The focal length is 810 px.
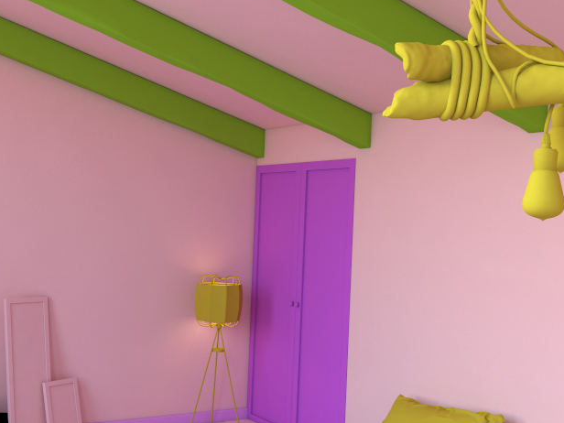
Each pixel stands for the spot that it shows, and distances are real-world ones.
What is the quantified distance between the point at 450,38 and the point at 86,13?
94.8 inches

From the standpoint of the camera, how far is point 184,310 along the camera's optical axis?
7.87 metres

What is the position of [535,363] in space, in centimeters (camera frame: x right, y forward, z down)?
(162, 513, 97)

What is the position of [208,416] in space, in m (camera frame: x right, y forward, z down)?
(-0.73, 7.99, 2.02)

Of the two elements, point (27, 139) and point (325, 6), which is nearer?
point (325, 6)

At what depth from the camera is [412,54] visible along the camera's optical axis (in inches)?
76.7

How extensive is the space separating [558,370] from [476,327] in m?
0.73

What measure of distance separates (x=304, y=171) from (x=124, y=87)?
5.91 feet

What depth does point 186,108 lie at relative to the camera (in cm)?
772

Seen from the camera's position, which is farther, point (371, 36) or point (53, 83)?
point (53, 83)

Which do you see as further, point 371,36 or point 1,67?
point 1,67

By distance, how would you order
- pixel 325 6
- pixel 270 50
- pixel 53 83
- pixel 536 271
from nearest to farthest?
pixel 325 6, pixel 536 271, pixel 270 50, pixel 53 83

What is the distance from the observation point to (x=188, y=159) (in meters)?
7.88

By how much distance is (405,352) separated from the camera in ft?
20.4

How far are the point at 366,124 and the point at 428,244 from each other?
1.21 metres

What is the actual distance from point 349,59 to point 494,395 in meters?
2.49

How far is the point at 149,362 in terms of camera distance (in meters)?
7.69

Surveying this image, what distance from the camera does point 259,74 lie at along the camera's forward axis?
6135mm

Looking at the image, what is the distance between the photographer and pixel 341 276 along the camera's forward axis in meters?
6.98

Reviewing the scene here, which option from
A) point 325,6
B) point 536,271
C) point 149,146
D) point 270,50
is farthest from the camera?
point 149,146

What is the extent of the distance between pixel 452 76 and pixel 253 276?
6.37m

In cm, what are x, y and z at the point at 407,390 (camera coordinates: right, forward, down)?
(96, 616, 137)

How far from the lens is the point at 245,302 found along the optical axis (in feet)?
27.0
